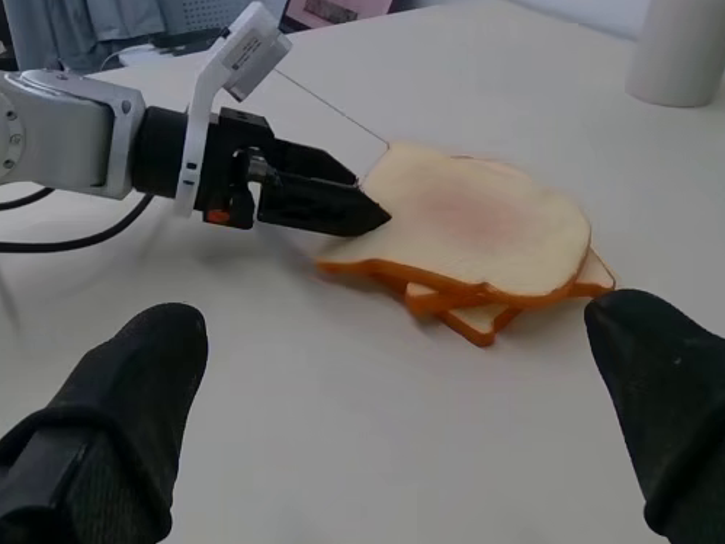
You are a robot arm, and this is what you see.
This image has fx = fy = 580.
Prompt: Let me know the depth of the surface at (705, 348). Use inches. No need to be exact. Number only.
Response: 3

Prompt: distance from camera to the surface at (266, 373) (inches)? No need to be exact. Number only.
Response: 11

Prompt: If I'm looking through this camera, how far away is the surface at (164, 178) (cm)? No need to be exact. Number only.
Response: 31

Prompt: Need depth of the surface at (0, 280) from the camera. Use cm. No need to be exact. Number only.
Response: 33

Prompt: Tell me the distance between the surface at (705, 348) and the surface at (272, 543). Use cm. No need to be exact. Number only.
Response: 17

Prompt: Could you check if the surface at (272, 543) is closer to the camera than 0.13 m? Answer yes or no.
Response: No.

